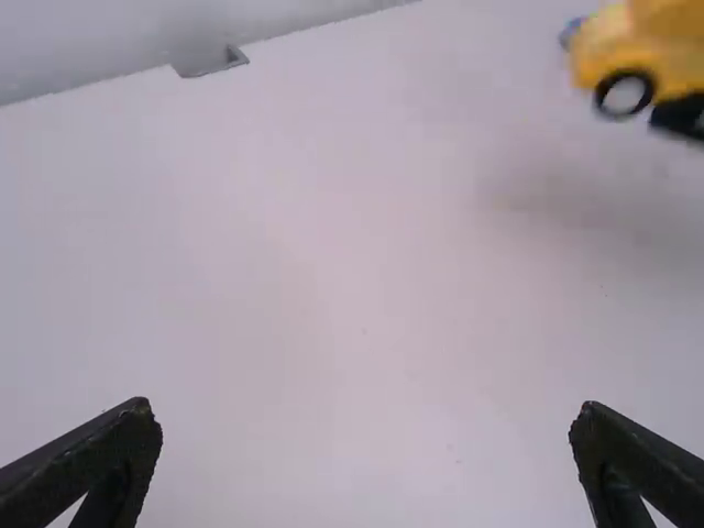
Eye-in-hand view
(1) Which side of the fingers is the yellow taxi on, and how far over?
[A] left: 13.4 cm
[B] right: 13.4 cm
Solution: B
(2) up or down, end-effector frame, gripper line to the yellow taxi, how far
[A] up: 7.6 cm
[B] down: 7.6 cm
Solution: A
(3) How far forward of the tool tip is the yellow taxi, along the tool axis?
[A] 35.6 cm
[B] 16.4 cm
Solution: B
